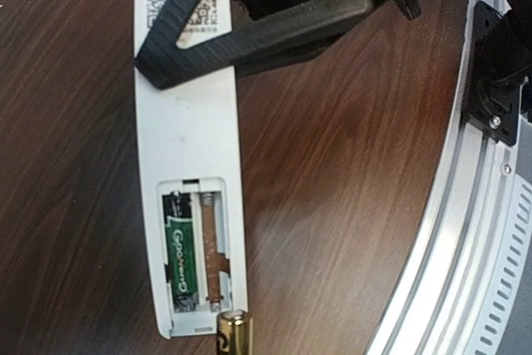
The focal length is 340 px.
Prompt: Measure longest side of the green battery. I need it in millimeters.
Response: 45

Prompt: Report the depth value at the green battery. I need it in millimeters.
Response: 117

